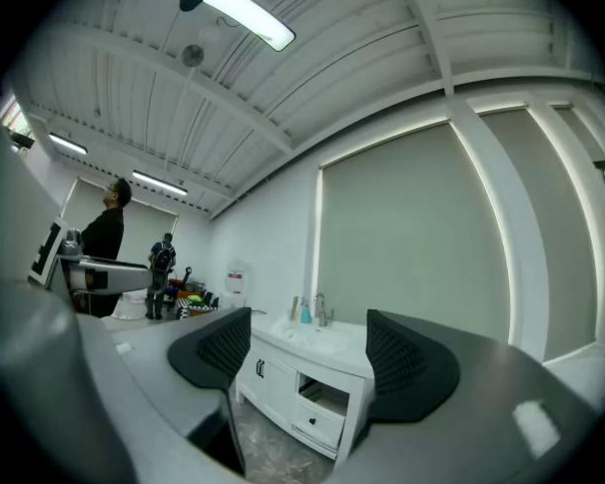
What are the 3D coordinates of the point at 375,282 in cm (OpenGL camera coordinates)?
(55.6, -31.6, -105.1)

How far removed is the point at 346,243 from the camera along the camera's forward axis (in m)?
1.300

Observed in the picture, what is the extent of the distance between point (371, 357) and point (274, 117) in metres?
2.004

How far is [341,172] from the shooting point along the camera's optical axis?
153.1 centimetres

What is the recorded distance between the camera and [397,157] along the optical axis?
1.125 metres

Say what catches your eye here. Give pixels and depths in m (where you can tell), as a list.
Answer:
- vanity [306, 393]
- towels [284, 328]: 0.964 m

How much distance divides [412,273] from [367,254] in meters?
0.372

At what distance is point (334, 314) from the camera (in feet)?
3.959

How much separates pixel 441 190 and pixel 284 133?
174.4cm

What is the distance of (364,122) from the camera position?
4.127 feet

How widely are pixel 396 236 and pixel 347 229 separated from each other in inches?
17.17

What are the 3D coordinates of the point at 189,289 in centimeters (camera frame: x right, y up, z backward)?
(-285.3, -121.5, -323.0)

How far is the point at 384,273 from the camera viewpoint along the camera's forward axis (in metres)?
1.022

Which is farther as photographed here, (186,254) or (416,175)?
(186,254)

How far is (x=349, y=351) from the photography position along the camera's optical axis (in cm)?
63.7

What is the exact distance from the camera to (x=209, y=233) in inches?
156.75

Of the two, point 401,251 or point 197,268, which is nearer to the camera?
point 401,251

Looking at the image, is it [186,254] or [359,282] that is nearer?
[359,282]
